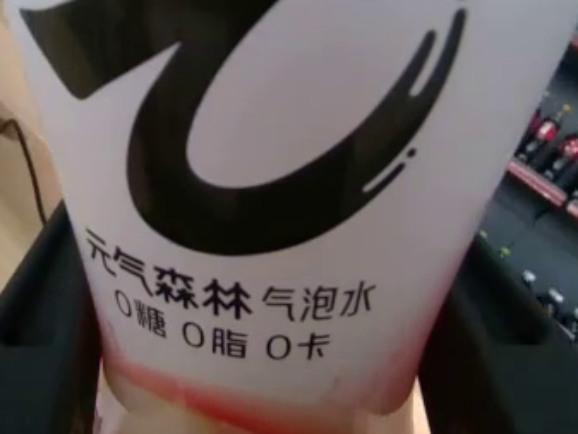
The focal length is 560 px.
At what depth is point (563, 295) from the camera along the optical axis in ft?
6.662

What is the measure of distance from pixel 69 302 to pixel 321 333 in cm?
3.9

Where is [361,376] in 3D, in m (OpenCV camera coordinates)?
(0.010, 0.023, 0.083)

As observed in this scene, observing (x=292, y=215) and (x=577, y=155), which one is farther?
(x=577, y=155)

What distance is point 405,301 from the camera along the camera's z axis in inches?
3.02

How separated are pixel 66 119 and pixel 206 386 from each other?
43 millimetres

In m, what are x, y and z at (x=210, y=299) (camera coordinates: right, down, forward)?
(-0.010, 0.010, 0.069)

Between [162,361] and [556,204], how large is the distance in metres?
1.968

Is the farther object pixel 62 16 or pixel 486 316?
pixel 486 316

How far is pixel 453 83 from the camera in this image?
0.055 m

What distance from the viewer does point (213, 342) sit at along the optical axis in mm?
74

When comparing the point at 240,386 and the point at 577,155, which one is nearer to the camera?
the point at 240,386

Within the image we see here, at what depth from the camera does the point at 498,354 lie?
0.272 feet

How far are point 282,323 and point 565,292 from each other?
217.0cm

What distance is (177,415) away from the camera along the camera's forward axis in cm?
8.6

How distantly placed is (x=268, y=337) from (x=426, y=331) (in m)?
0.029

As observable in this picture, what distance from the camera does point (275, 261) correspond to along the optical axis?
2.54 inches

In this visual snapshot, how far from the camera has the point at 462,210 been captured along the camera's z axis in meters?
0.070

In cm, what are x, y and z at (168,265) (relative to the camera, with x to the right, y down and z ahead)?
(-1.4, 0.6, 6.6)

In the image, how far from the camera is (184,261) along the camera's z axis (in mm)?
65

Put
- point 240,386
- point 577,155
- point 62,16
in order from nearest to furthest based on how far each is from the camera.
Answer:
point 62,16 < point 240,386 < point 577,155

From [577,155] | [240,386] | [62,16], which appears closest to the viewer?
[62,16]
